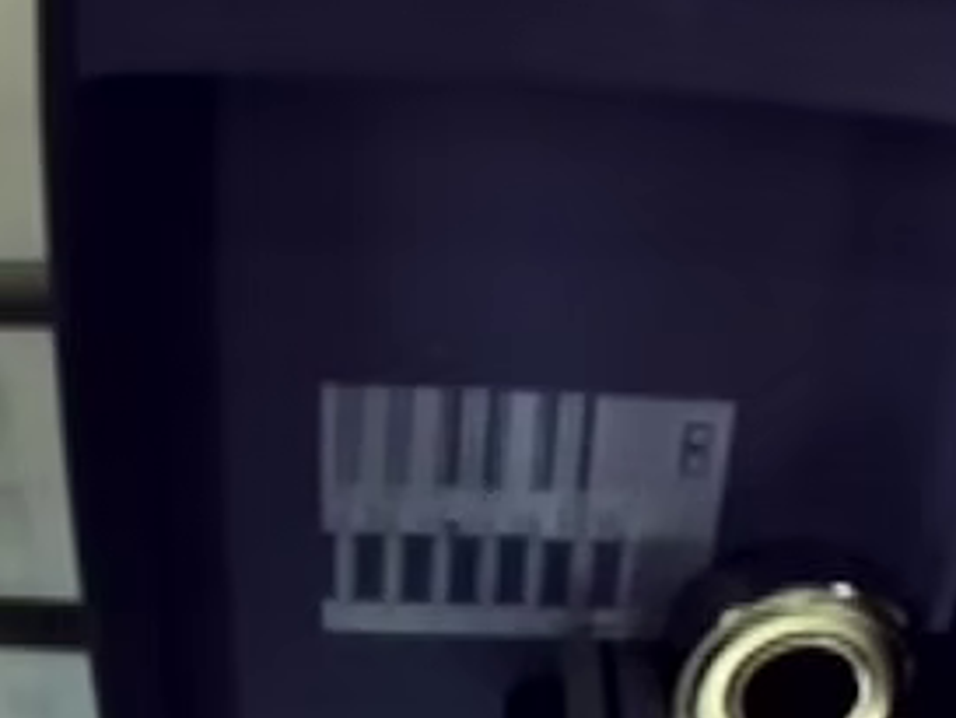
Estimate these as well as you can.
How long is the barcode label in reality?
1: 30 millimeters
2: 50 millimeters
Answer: 2
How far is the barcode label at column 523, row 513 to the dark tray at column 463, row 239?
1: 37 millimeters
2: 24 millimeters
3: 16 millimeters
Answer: 1
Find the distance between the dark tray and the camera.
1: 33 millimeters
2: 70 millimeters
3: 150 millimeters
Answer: 3
